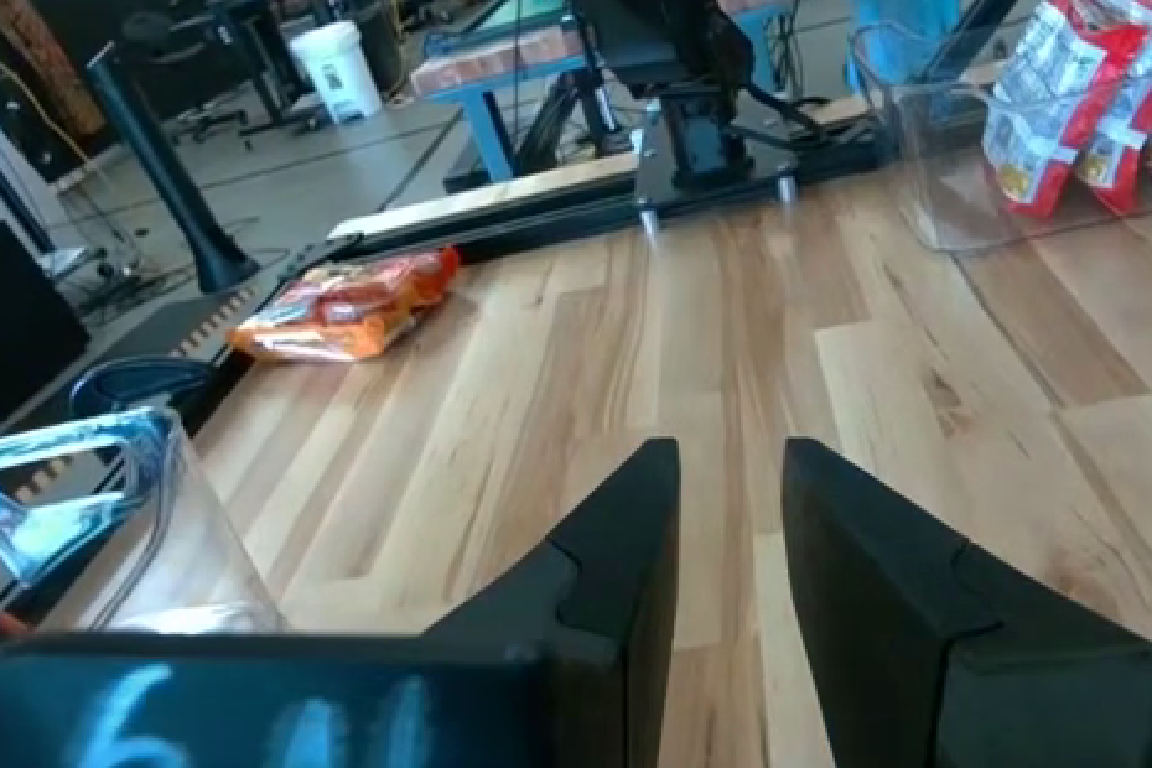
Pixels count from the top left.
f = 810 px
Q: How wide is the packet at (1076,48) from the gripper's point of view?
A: 4 inches.
